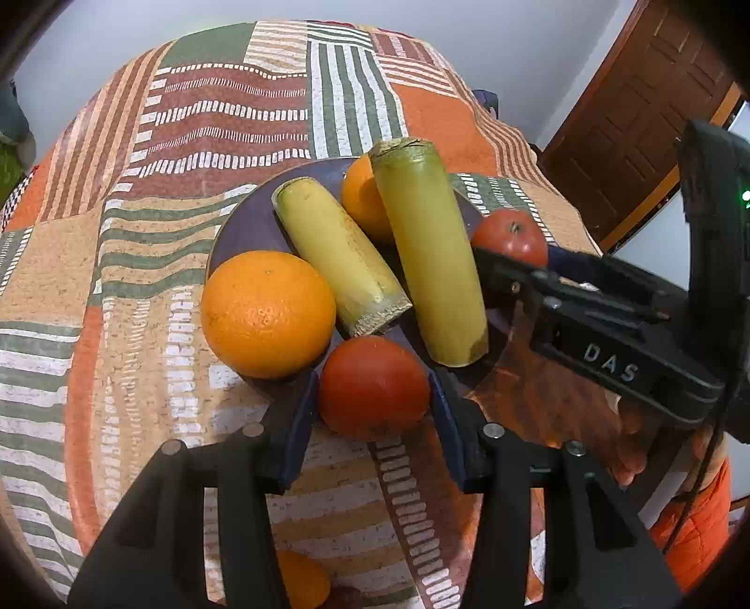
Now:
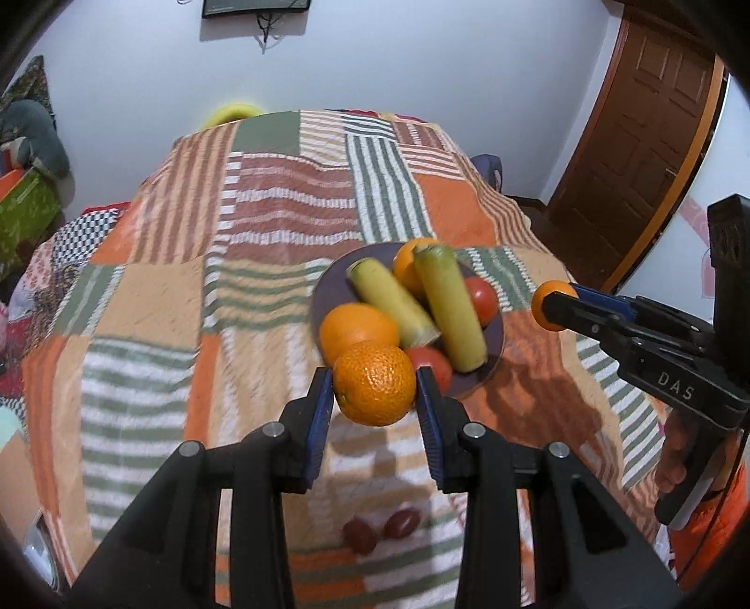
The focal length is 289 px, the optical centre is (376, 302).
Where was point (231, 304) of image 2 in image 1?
[118, 260]
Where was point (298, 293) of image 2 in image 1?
[204, 236]
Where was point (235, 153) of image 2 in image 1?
[163, 70]
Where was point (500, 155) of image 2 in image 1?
[498, 93]
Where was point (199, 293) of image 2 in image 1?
[94, 249]
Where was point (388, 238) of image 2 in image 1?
[348, 156]
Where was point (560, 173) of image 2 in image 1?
[559, 121]
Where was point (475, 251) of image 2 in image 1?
[470, 179]
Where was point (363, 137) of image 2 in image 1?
[332, 45]
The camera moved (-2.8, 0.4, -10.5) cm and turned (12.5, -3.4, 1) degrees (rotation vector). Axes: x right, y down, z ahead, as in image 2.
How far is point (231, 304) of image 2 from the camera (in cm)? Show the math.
In image 1: (118, 260)
Lens distortion: too large to triangulate
Estimated depth ≈ 25.2 cm
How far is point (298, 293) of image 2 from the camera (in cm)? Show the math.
In image 1: (204, 236)
Lens distortion: too large to triangulate
Estimated depth ≈ 28.2 cm
